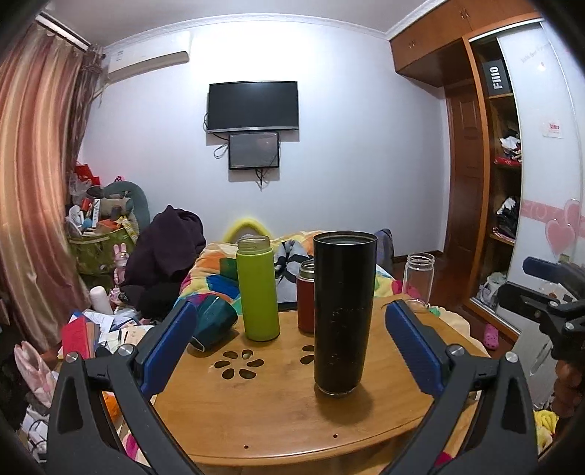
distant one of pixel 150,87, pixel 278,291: pixel 150,87
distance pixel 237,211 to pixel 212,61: 137 cm
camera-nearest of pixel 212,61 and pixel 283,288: pixel 283,288
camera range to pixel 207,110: 151 cm
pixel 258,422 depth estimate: 20 cm
